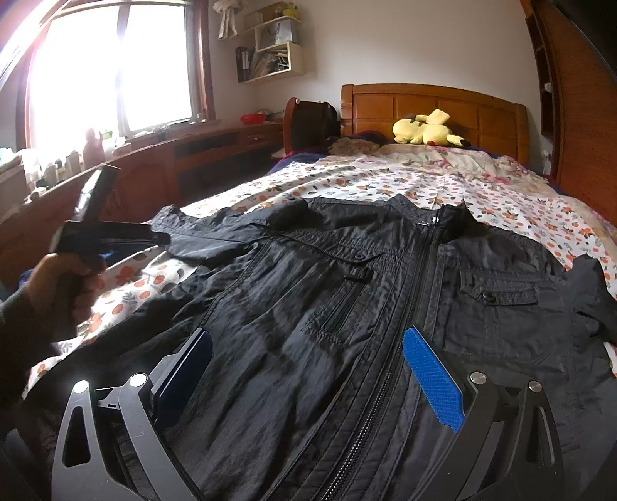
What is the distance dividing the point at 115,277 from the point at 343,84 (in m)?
2.000

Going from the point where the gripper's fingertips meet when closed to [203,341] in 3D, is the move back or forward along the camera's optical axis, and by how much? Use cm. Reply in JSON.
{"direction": "back", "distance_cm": 3.2}

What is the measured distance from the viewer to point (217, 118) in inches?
62.14

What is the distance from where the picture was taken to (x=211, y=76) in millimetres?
1376

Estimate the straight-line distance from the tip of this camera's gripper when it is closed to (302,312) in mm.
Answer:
94

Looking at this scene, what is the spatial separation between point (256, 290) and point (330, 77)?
79.88 inches

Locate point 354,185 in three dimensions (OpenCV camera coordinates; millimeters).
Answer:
(134, -224, 657)

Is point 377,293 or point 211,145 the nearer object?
point 377,293

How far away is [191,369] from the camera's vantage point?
83 millimetres

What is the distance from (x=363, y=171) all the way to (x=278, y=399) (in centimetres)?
76.8

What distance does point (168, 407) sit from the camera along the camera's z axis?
0.205ft

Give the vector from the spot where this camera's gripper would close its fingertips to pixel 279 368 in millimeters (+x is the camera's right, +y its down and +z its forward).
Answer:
(-22, 44, 37)

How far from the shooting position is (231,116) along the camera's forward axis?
169.1 centimetres

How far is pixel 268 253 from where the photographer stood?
306 millimetres

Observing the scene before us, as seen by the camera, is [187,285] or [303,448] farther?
[187,285]

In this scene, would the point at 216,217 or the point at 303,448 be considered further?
the point at 216,217

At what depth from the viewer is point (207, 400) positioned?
14.3cm

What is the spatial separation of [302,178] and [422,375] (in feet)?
2.178

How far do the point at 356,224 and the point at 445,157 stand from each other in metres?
1.087

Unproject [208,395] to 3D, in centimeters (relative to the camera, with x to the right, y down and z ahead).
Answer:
(-7.5, 10.0, 14.7)

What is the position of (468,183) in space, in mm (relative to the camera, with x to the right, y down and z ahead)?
(564, -277, 662)

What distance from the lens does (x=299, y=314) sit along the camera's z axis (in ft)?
0.722

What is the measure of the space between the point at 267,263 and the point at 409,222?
0.249 m

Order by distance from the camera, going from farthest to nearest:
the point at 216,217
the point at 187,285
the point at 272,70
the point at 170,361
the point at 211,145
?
the point at 272,70, the point at 211,145, the point at 216,217, the point at 187,285, the point at 170,361

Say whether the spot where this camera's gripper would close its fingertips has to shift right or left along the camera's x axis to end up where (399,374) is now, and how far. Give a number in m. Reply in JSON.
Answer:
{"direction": "right", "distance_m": 0.068}

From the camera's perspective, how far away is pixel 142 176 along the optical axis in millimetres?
874

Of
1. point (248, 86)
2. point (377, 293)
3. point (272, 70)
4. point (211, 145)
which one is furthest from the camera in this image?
point (248, 86)
